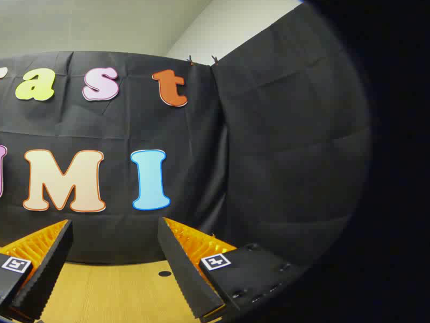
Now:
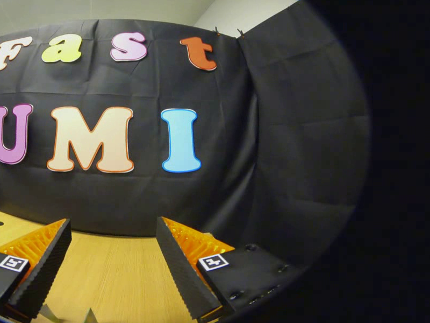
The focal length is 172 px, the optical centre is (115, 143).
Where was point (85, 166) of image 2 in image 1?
[59, 206]
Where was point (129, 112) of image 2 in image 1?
[99, 155]
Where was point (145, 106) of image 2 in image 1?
[115, 148]
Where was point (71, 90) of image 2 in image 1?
[43, 131]
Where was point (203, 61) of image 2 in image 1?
[174, 96]
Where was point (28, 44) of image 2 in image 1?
[3, 77]
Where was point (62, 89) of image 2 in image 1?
[35, 130]
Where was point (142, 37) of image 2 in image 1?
[114, 74]
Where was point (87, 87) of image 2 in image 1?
[60, 129]
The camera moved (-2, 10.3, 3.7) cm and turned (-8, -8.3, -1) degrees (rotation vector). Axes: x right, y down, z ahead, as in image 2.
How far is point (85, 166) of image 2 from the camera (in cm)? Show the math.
Match in image 1: (59, 206)
Lens distortion: too large to triangulate
Depth by eye ≈ 70.2 cm
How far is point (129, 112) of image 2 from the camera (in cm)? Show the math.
Match in image 1: (99, 155)
Lens distortion: too large to triangulate
Depth by eye ≈ 73.2 cm
